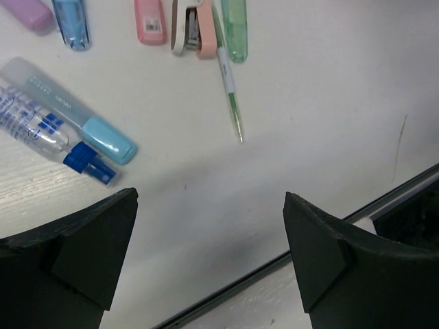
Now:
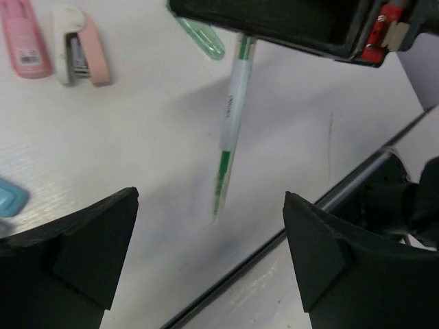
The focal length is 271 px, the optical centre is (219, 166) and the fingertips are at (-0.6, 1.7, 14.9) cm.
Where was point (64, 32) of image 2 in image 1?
[187, 6]
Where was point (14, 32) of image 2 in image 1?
[143, 1]
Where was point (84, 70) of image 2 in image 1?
[194, 42]
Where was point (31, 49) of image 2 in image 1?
[155, 18]
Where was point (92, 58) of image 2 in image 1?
[204, 33]
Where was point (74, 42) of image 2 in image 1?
[192, 16]
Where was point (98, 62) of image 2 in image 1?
[209, 37]
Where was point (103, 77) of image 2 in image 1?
[210, 52]
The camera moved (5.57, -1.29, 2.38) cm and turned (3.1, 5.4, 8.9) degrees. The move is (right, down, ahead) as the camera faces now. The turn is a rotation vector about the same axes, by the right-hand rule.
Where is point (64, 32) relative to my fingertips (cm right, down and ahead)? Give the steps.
In image 1: (187, 6)
Lens distortion: small
Without the rotation = (187, 6) rotated by (-3.1, -5.4, -8.9) degrees = (139, 31)
Parallax in x = 139 - 64 = 75 px
Pixels from centre = 139 - 219 = -80 px
Depth = (focal length × move right - pixels from centre × move ahead) / parallax = (271 × 5.57 - (-80) × 2.38) / 75 = (1509.47 - (-190.4)) / 75 = 1699.87 / 75 = 22.7 cm
Right of the camera ≈ -13.2 cm
Down from the camera ≈ -11.5 cm
From the fingertips = (right, down, depth) - fingertips = (-13.2, -11.5, 22.7) - (-0.6, 1.7, 14.9) = (-12.6, -13.2, 7.8) cm
Between the fingers? no
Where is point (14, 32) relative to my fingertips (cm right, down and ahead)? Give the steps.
In image 1: (143, 1)
Lens distortion: small
Without the rotation = (143, 1) rotated by (-3.1, -5.4, -8.9) degrees = (93, 31)
Parallax in x = 93 - 14 = 79 px
Pixels from centre = 93 - 219 = -126 px
Depth = (focal length × move right - pixels from centre × move ahead) / parallax = (271 × 5.57 - (-126) × 2.38) / 79 = (1509.47 - (-299.88)) / 79 = 1809.35 / 79 = 22.9 cm
Right of the camera ≈ -17.6 cm
Down from the camera ≈ -11.5 cm
From the fingertips = (right, down, depth) - fingertips = (-17.6, -11.5, 22.9) - (-0.6, 1.7, 14.9) = (-17.0, -13.2, 8.0) cm
Between the fingers? no
